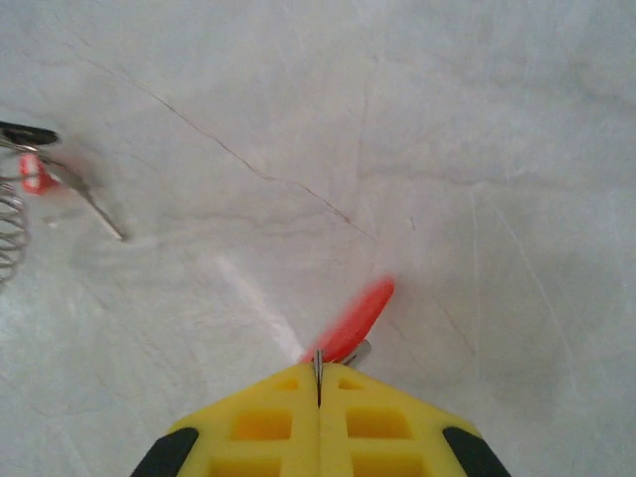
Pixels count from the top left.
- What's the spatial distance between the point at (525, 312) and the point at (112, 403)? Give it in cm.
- 18.7 cm
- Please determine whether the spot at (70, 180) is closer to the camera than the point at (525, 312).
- no
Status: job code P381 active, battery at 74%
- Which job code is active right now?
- The active job code is P381.
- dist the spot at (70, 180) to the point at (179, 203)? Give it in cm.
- 6.9 cm
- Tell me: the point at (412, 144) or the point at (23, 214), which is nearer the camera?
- the point at (412, 144)
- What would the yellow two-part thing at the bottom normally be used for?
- Gripping and picking up objects
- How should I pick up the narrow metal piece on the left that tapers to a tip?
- Carefully, keeping fingers off the tip
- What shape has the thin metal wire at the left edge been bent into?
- It is wound into a coil, like a spring.
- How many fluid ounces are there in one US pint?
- 16 US fluid ounces
